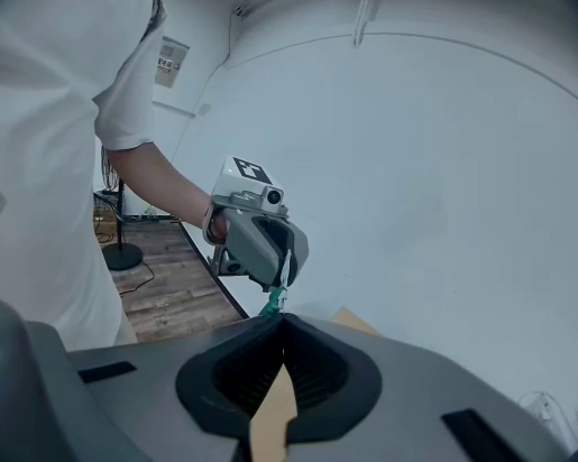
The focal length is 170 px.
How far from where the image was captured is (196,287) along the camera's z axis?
4.372 feet

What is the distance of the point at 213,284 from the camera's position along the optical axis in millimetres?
1460

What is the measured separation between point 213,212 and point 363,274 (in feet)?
2.329

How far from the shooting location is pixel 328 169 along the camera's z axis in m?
0.819

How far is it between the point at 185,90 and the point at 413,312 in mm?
2760

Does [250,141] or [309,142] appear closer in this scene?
[309,142]

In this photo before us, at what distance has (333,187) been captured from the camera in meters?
0.804

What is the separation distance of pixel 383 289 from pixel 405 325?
191 mm

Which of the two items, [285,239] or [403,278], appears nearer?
[285,239]

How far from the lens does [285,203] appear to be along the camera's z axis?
98.7 centimetres

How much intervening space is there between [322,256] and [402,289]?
397 millimetres

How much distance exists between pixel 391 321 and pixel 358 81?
1.183m

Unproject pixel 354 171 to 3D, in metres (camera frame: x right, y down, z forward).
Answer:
(0.304, -0.279, 0.740)

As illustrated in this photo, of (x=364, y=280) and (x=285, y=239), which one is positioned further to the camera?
(x=364, y=280)

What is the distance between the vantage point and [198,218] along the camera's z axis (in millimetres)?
270

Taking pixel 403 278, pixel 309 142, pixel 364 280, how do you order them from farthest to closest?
pixel 309 142 > pixel 364 280 > pixel 403 278

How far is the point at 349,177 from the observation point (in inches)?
29.71

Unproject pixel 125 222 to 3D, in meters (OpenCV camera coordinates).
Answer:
(-2.004, -0.106, 1.577)

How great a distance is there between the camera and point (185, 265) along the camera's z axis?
1.510 m

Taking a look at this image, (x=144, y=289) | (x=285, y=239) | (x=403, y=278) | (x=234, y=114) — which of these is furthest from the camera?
(x=234, y=114)

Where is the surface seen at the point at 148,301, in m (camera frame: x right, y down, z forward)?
(-1.033, 0.521, 0.977)

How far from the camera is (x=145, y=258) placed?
1.315m

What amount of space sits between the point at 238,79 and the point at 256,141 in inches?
37.14
